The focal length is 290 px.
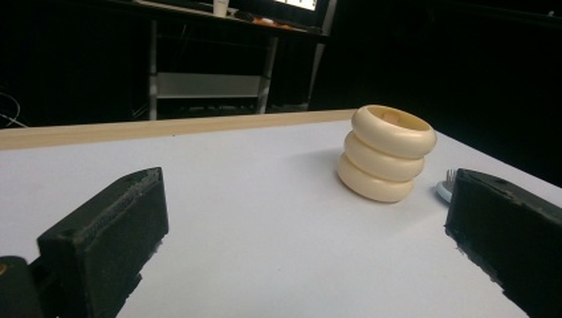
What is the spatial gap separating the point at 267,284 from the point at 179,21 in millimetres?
1048

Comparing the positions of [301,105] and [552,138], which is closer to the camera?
[552,138]

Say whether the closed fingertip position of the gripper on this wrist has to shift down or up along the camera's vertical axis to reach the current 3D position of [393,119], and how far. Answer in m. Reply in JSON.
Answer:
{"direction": "up", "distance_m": 0.061}

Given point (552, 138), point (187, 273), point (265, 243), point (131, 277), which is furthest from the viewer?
point (552, 138)

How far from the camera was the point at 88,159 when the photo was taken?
318 mm

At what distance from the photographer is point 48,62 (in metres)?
1.176

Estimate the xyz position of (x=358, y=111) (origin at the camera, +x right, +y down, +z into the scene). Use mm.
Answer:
(95, -58, 354)

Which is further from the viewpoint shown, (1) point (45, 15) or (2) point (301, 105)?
(2) point (301, 105)

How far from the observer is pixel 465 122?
1.303 meters

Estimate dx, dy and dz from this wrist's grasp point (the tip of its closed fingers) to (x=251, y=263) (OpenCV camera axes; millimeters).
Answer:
(-35, 80, 129)

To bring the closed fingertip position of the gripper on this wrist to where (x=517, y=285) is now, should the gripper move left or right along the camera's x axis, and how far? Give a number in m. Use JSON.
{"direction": "right", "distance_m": 0.047}

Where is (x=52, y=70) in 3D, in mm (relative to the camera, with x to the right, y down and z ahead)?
(-956, -369, 1192)

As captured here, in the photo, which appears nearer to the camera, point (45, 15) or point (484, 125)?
point (45, 15)

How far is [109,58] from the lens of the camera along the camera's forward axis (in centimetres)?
121.0

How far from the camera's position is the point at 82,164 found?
1.013 ft

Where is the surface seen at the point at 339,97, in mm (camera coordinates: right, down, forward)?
(348, -365, 1704)

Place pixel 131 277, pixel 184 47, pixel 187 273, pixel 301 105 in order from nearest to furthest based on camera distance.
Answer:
pixel 131 277 → pixel 187 273 → pixel 184 47 → pixel 301 105

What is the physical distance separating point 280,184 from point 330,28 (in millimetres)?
1601

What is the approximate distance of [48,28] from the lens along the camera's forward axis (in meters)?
1.119

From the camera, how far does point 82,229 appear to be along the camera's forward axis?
0.053m

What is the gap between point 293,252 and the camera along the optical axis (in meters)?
0.263

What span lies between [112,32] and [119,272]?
1.391 meters

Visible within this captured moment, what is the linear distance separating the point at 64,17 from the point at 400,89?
1557mm

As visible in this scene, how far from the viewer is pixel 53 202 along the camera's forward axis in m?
0.255

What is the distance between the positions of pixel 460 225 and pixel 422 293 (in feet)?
0.684

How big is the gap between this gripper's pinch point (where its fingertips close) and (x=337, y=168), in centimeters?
31.3

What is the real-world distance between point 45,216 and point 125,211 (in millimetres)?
243
